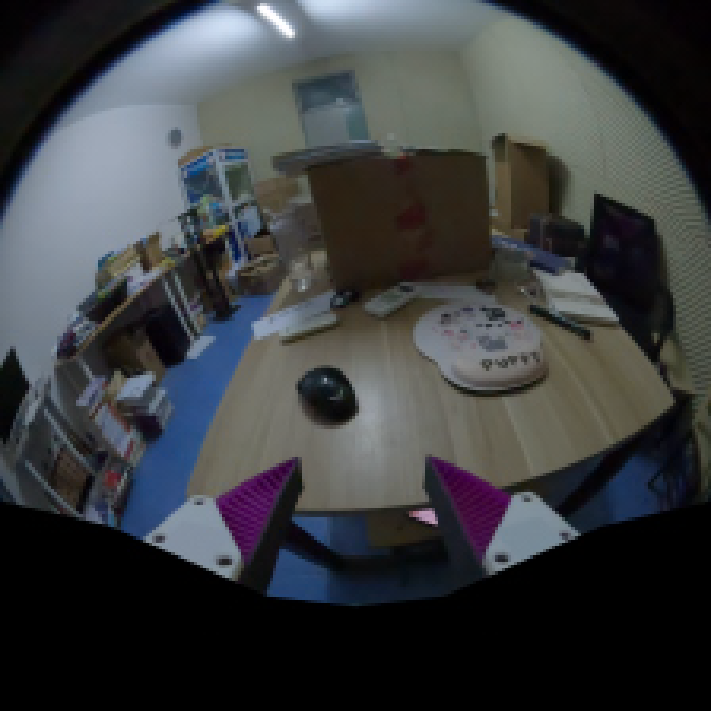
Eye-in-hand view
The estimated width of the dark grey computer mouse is 0.06 m.
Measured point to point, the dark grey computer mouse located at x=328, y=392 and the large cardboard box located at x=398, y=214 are 0.42 m apart.
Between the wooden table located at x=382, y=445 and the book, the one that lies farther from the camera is the book.
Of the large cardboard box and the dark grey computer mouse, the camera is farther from the large cardboard box.
